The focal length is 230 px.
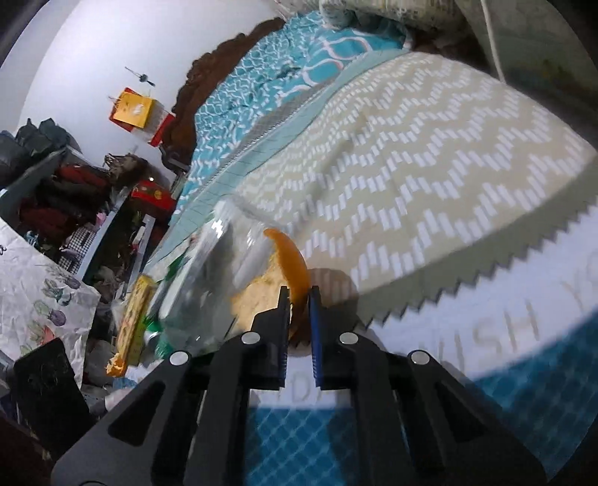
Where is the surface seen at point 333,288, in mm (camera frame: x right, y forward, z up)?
(22, 142, -30)

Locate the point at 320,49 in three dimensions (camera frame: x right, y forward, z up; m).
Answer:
(0.056, 0.446, 0.494)

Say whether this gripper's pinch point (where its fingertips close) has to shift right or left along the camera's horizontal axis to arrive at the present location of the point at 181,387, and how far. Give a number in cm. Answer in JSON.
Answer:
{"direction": "left", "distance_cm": 3.8}

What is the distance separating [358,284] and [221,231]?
0.355 ft

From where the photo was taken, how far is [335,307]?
13.5cm

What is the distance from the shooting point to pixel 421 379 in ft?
0.183

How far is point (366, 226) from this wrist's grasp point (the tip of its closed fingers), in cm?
6.6

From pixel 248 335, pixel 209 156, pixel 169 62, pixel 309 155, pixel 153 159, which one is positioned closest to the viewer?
pixel 248 335

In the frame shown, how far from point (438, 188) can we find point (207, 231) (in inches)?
6.63

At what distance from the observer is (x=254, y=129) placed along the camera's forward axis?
439 millimetres

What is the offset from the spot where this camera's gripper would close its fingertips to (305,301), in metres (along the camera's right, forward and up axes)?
(0.002, -0.011, 0.004)

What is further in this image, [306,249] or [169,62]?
[169,62]

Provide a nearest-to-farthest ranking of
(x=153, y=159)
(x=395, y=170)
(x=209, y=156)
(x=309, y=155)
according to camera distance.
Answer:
1. (x=395, y=170)
2. (x=309, y=155)
3. (x=209, y=156)
4. (x=153, y=159)

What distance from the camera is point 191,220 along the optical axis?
0.501 meters

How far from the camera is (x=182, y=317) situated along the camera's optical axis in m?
0.166

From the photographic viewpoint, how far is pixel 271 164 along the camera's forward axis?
332mm

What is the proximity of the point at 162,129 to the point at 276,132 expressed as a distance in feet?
6.865

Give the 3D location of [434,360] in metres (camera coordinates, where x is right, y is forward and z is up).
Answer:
(0.047, 0.062, -0.042)

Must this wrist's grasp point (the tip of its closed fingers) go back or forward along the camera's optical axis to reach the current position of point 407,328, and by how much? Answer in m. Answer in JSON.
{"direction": "back", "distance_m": 0.032}

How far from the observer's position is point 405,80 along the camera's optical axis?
187 mm

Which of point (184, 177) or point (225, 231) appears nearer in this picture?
point (225, 231)

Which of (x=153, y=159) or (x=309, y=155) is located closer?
(x=309, y=155)

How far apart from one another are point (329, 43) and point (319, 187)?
0.505 metres

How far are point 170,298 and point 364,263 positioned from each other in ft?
0.513

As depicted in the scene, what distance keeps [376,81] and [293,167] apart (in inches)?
6.00

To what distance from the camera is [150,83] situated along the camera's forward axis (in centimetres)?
145.3

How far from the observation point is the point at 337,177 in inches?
7.62
